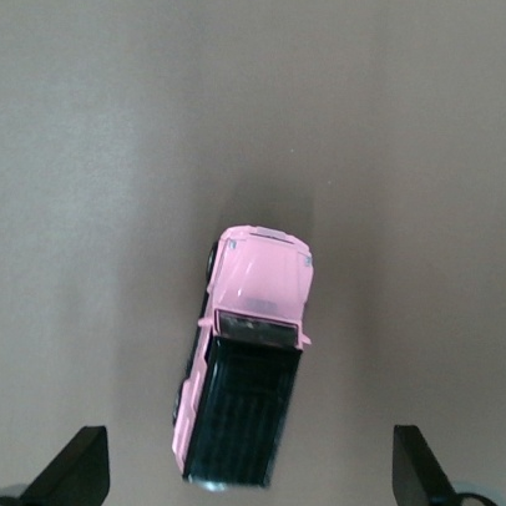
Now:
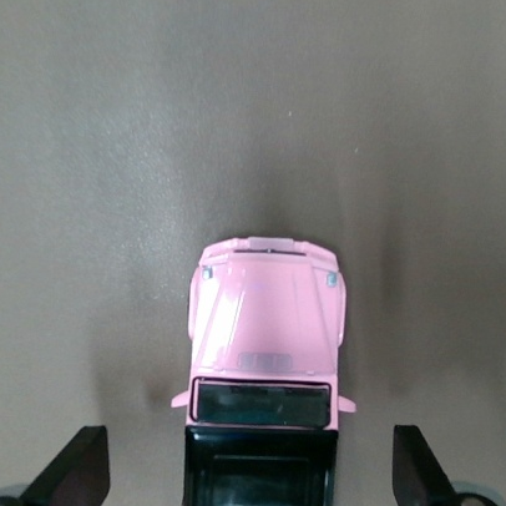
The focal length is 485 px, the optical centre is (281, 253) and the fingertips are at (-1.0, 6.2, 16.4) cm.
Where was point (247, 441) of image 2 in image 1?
[247, 351]
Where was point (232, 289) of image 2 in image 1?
[246, 258]
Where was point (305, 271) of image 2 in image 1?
[293, 254]
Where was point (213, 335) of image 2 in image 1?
[231, 285]
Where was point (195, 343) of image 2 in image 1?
[216, 288]
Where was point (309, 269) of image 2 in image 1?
[295, 253]
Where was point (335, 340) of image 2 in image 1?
[303, 299]
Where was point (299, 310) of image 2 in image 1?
[285, 278]
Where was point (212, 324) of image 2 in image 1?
[230, 277]
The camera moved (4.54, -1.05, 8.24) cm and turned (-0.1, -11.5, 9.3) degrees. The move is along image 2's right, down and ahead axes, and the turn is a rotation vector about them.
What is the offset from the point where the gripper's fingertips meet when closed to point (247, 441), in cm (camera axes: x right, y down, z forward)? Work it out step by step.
In image 1: (247, 351)
Lens distortion: small
Without the rotation = (247, 351) rotated by (0.1, 11.5, -9.3) degrees = (361, 347)
Parallax in x = 361 - 247 = 114 px
Pixels from centre = 361 - 281 = 80 px
Depth = (focal length · move right - pixels from centre · move ahead) / parallax = (485 · 4.54 - 80 · 8.24) / 114 = (2201.9 - 659.2) / 114 = 1542.7 / 114 = 13.5 cm
Right of the camera = (x - centre x) · depth / focal length = (247 - 281) · 13.5 / 485 = -0.9 cm
Down from the camera = (y - centre y) · depth / focal length = (441 - 253) · 13.5 / 485 = 5.2 cm
Offset = (right, down, depth) - fingertips = (-0.9, 5.2, 13.5) - (-1.0, 6.2, 16.4) = (0.1, -1.0, -2.9) cm
Between the fingers? maybe
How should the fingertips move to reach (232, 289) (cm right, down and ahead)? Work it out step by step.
In image 1: (246, 258)
Lens distortion: small
Without the rotation = (246, 258) rotated by (0.1, 11.5, -9.3) degrees = (345, 255)
Parallax in x = 345 - 232 = 113 px
Pixels from centre = 345 - 281 = 64 px
Depth = (focal length · move right - pixels from centre · move ahead) / parallax = (485 · 4.54 - 64 · 8.24) / 113 = (2201.9 - 527.36) / 113 = 1674.54 / 113 = 14.8 cm
Right of the camera = (x - centre x) · depth / focal length = (232 - 281) · 14.8 / 485 = -1.5 cm
Down from the camera = (y - centre y) · depth / focal length = (289 - 253) · 14.8 / 485 = 1.1 cm
Offset = (right, down, depth) - fingertips = (-1.5, 1.1, 14.8) - (-1.0, 6.2, 16.4) = (-0.5, -5.1, -1.6) cm
Between the fingers? no
